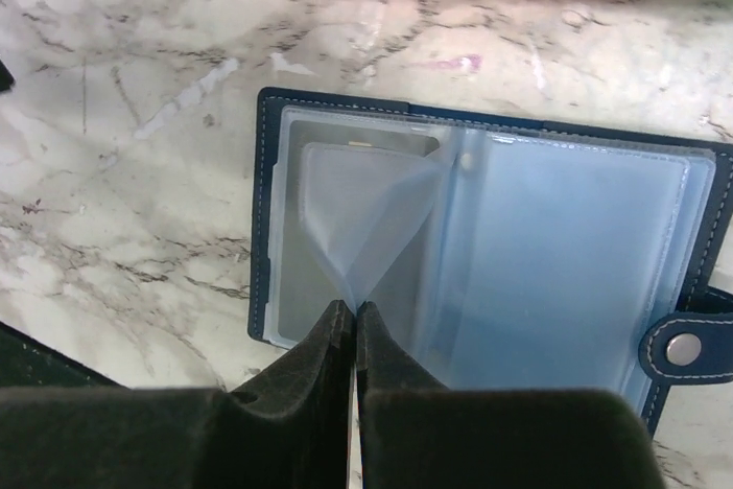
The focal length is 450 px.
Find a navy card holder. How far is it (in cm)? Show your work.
Pixel: (521, 232)
Opposite edges: (253, 231), (727, 292)
Size in pixels = sqrt((727 - 253)^2 + (292 - 231)^2) = 478 px
Physical size: about 16.8 cm
Distance = focal length * physical size / size in pixels = 450 * 16.8 / 478 = 15.8 cm
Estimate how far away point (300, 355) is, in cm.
9.6
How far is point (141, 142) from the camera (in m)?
0.194
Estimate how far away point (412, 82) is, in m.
0.154
